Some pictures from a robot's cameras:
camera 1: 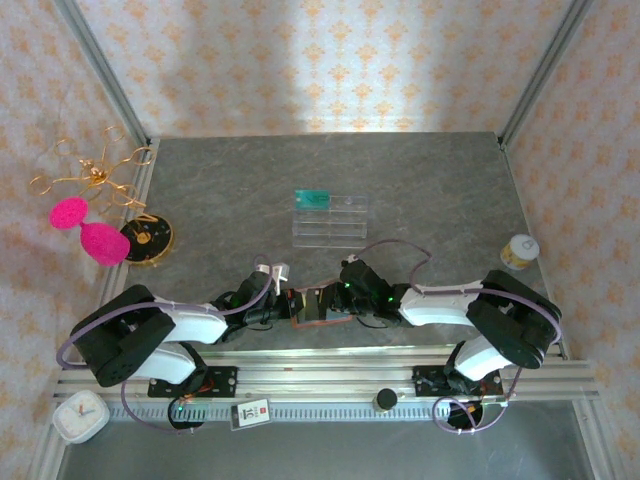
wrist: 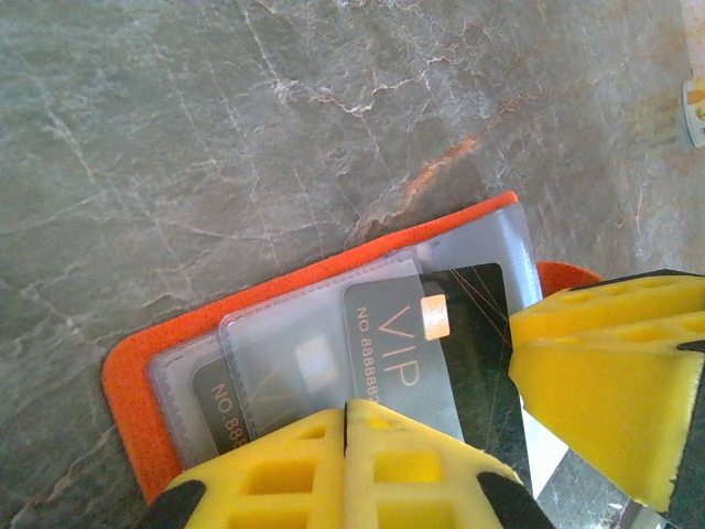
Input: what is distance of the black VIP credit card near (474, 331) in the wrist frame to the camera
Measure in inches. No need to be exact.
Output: 5
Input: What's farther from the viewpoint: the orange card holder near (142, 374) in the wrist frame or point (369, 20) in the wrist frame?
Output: point (369, 20) in the wrist frame
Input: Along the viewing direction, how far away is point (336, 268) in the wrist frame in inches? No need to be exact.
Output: 4
